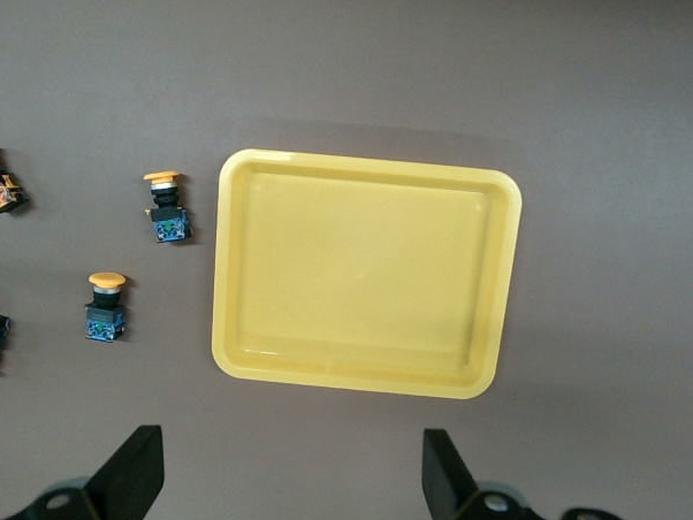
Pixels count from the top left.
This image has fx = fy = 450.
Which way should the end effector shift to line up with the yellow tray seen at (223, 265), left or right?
I'm going with left.
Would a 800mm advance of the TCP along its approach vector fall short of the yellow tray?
no
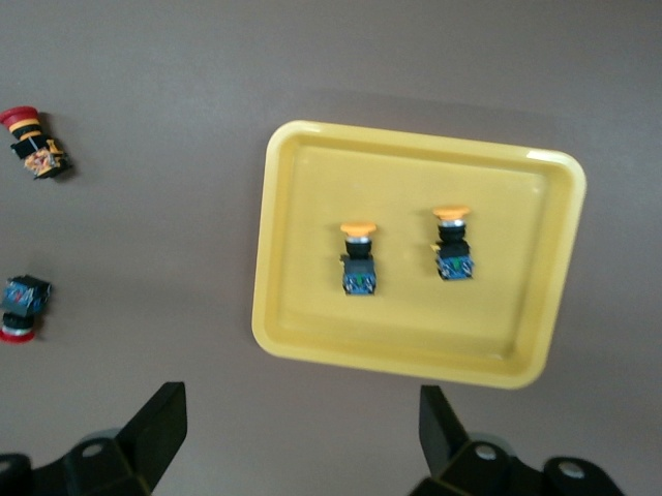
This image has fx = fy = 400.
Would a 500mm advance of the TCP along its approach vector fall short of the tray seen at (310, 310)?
no
